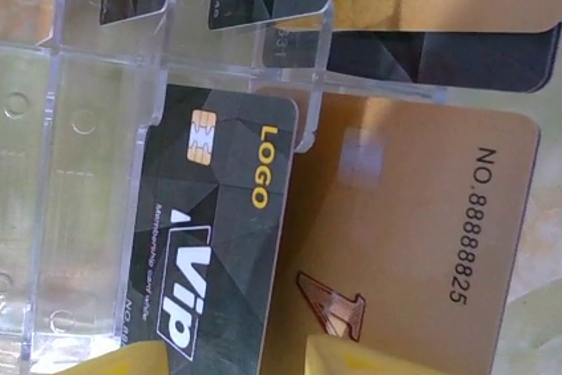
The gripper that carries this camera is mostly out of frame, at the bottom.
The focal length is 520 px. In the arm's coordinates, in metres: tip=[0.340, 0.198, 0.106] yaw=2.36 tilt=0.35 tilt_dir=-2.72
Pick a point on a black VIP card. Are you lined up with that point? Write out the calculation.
Black VIP card: at (223, 225)
Going straight down, the gripper lands at: (233, 349)
Gap right in the picture ≈ -0.001 m
Gap up in the picture ≈ 0.022 m
Picture right, in the arm's axes = (cos(yaw), sin(yaw)) = (cos(2.36), sin(2.36)) = (-0.710, 0.704)
Picture up, in the arm's axes = (-sin(yaw), cos(yaw)) = (-0.704, -0.710)
Move = gap right · picture right + gap up · picture up = -0.001 · (-0.710, 0.704) + 0.022 · (-0.704, -0.710) = (-0.015, -0.016) m
New position = tip + move = (0.340, 0.198) + (-0.015, -0.016) = (0.325, 0.182) m
Length of the move = √((-0.015)² + (-0.016)²) = 0.022 m
Lined up (within 0.02 m)? 0.022 ≥ 0.02, so no
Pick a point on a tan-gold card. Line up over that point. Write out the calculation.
Tan-gold card: at (423, 238)
Going straight down, the gripper lands at: (233, 349)
Gap right in the picture ≈ 0.030 m
Gap up in the picture ≈ 0.023 m
Picture right, in the arm's axes = (cos(yaw), sin(yaw)) = (cos(2.36), sin(2.36)) = (-0.710, 0.704)
Picture up, in the arm's axes = (-sin(yaw), cos(yaw)) = (-0.704, -0.710)
Move = gap right · picture right + gap up · picture up = 0.030 · (-0.710, 0.704) + 0.023 · (-0.704, -0.710) = (-0.037, 0.005) m
New position = tip + move = (0.340, 0.198) + (-0.037, 0.005) = (0.303, 0.203) m
Length of the move = √((-0.037)² + 0.005²) = 0.037 m
Lined up already (within 0.02 m)? 0.037 ≥ 0.02, so no
